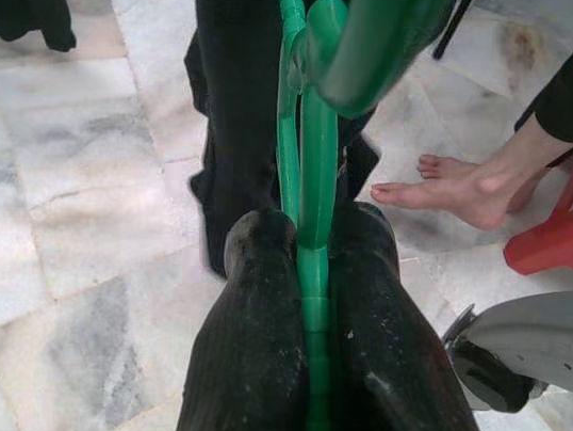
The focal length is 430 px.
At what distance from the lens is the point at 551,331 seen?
31.8cm

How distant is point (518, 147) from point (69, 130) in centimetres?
83.5

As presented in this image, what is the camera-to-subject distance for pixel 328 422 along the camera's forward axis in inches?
2.50

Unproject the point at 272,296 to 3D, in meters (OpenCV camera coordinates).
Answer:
(-0.002, 0.012, 0.064)

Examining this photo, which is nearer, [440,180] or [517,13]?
[440,180]

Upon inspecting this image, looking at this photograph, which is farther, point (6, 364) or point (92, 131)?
point (92, 131)

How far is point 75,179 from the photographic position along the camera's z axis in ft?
2.744

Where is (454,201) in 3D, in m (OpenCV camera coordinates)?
(0.283, -0.024, 0.735)

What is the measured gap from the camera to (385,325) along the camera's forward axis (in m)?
0.062

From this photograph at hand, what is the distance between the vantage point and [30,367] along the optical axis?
70.6cm

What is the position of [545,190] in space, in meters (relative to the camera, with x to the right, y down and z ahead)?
(0.554, -0.053, 0.936)

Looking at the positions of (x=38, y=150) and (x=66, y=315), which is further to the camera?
(x=38, y=150)

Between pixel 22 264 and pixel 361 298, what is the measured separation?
0.864 metres

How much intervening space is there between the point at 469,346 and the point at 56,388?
0.654m

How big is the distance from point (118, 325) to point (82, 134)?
1.335 ft

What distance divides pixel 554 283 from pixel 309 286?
963mm

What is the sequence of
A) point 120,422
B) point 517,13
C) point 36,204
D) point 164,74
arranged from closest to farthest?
point 120,422
point 36,204
point 164,74
point 517,13

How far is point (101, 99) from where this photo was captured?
0.907 meters

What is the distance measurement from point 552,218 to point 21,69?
1125mm

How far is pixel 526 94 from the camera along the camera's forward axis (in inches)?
40.54

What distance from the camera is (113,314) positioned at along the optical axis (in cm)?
75.5

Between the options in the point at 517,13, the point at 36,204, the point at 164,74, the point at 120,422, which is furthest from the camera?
the point at 517,13

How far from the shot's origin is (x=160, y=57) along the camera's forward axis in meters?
0.961
